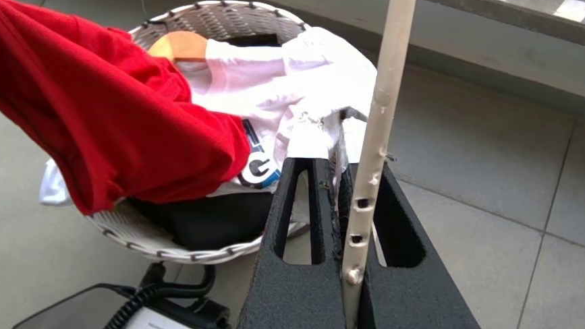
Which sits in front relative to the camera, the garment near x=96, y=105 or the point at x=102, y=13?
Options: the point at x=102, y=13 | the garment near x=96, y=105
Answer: the garment near x=96, y=105
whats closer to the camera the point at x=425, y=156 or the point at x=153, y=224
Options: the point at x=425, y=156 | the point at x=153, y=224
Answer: the point at x=153, y=224
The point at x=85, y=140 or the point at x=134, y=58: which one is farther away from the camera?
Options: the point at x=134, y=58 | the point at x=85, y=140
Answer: the point at x=134, y=58
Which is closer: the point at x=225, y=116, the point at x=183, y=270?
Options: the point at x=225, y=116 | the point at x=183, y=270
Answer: the point at x=225, y=116
